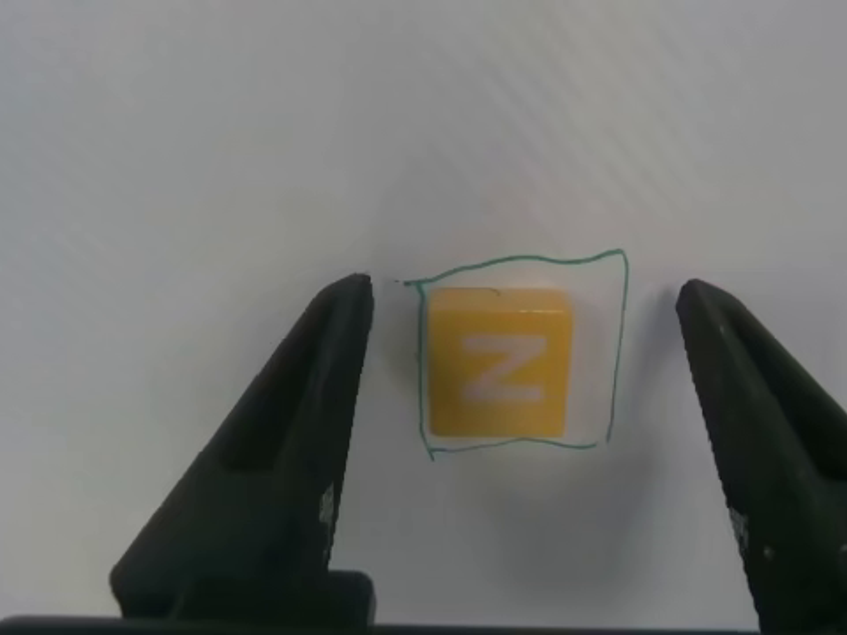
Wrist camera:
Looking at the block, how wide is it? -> 3.4 cm
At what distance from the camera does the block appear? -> 13.2 cm
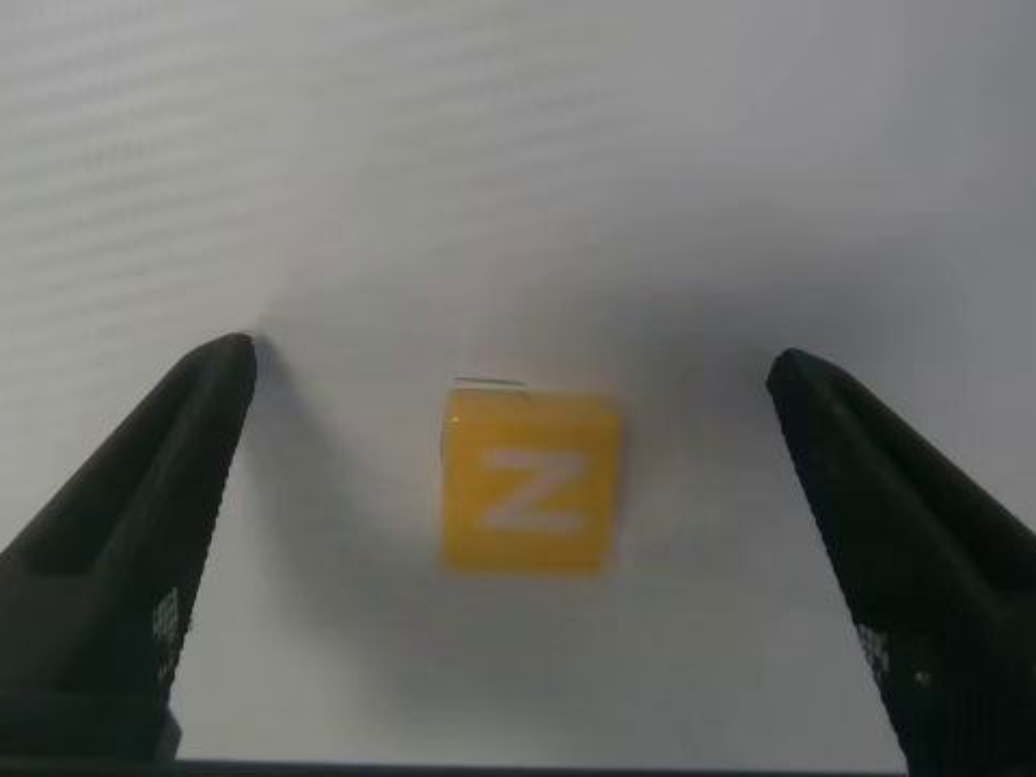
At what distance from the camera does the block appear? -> 11.7 cm
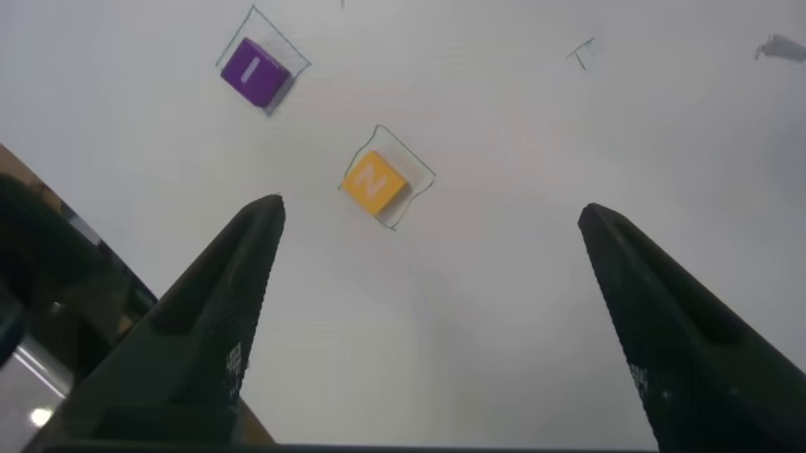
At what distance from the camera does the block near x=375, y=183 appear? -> 25.7 cm
